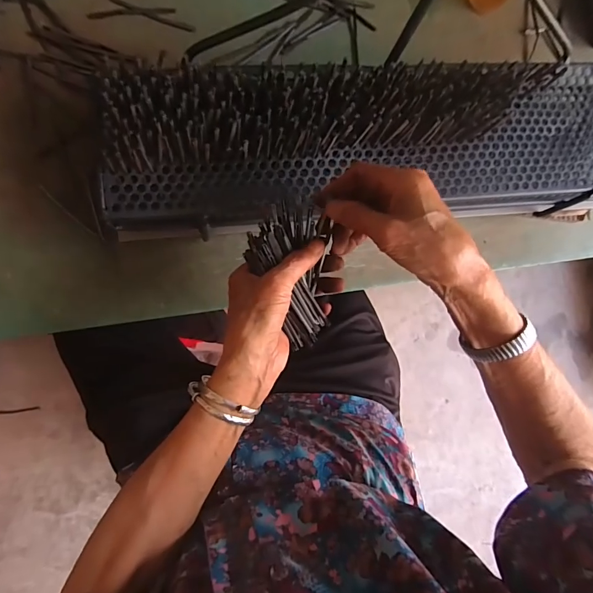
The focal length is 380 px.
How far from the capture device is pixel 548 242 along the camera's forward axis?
549 millimetres

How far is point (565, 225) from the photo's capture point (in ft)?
1.81

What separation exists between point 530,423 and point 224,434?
0.897 feet

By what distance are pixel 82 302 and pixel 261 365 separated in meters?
0.25

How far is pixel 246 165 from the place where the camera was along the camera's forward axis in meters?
0.38

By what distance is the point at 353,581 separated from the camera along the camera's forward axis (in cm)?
24.0

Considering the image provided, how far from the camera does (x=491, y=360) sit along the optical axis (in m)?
0.34

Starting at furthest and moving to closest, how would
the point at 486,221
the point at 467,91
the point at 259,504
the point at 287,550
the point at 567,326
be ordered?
1. the point at 567,326
2. the point at 486,221
3. the point at 467,91
4. the point at 259,504
5. the point at 287,550

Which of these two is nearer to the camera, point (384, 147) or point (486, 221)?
point (384, 147)

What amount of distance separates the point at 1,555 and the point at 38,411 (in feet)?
1.27

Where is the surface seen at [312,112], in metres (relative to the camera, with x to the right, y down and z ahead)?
(0.013, -0.170, 0.363)

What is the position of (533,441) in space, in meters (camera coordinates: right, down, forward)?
(0.217, 0.135, 0.357)

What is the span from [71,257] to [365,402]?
1.327 feet

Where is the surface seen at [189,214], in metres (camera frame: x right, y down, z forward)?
(-0.106, -0.079, 0.372)

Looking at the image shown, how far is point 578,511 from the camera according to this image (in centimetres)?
27.7

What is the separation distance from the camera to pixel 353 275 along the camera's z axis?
18.83 inches

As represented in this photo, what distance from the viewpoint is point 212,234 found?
456 mm

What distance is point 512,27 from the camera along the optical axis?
0.54 m

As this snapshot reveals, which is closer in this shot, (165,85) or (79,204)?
(165,85)

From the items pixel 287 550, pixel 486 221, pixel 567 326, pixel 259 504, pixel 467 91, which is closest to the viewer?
pixel 287 550

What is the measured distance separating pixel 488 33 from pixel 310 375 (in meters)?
0.53

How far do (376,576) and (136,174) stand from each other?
375 mm

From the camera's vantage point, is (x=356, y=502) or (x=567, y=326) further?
(x=567, y=326)
